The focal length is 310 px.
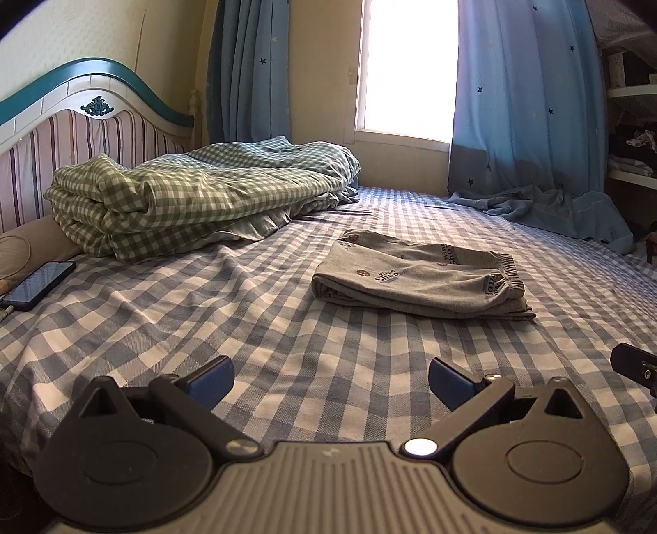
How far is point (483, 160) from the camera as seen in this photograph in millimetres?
1319

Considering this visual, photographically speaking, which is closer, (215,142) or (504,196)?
(504,196)

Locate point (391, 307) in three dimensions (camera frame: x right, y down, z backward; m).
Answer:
(0.064, 0.025, -0.325)

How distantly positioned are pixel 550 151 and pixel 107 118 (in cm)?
203.3

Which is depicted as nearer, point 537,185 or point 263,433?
point 263,433

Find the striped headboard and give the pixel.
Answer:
(82,136)

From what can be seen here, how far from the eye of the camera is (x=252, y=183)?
1.899 ft

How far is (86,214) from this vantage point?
377 mm

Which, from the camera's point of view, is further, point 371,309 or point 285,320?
point 371,309

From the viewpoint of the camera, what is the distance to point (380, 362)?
0.250m

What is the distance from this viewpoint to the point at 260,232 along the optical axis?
0.581 m

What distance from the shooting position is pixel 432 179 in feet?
4.564

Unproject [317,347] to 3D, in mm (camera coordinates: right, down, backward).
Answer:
(-12, 52, -253)

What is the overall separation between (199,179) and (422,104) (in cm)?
132.3

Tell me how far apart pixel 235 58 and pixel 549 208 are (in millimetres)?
1658

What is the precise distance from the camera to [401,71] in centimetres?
126.2

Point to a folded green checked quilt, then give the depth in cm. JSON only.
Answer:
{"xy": [192, 197], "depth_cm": 42.7}

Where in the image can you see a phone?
(39, 283)

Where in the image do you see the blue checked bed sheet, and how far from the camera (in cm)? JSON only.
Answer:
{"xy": [205, 328], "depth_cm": 26.0}

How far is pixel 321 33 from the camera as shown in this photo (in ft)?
3.812

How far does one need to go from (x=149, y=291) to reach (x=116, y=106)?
1035mm
